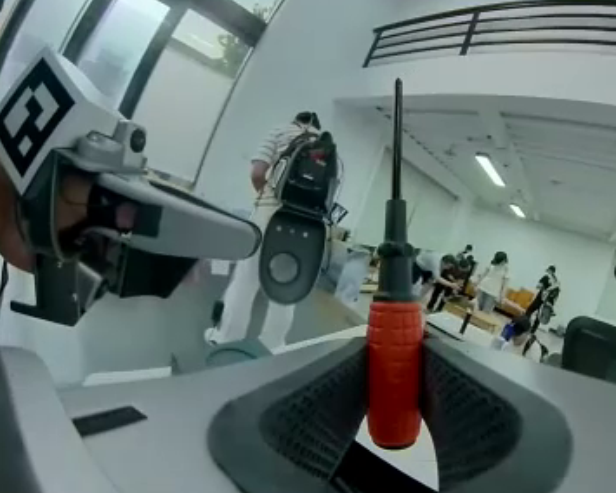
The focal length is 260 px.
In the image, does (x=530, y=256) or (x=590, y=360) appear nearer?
(x=590, y=360)

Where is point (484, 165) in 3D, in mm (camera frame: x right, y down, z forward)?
(2196, -997, 2659)

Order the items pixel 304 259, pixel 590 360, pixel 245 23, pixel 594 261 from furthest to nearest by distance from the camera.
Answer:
pixel 594 261
pixel 245 23
pixel 304 259
pixel 590 360

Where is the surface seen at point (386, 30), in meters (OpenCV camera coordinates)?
(0.833, -2.824, 2.615)

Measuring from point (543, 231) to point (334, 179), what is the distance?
547.2 cm

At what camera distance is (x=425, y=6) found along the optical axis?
2.269m

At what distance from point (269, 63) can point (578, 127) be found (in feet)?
10.624

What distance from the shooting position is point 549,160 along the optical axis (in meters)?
2.142

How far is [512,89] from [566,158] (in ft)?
4.996

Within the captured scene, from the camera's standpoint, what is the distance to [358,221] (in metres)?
3.966

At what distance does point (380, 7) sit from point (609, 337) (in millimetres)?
4220

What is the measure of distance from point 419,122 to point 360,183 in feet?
4.046

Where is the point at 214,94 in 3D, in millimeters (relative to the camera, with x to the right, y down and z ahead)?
(-1082, -1538, 2577)

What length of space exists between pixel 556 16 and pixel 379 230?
3.889 m

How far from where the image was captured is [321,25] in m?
2.495

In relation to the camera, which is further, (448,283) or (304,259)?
(448,283)

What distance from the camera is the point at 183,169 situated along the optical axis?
2.751 metres

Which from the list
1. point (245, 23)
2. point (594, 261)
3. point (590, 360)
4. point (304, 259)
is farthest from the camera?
point (594, 261)

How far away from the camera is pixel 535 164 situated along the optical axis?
2.420 meters

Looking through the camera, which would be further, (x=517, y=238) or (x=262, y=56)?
(x=517, y=238)

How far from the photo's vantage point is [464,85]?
1645 mm

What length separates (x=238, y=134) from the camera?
2.722 m

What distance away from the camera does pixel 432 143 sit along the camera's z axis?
354.2 cm
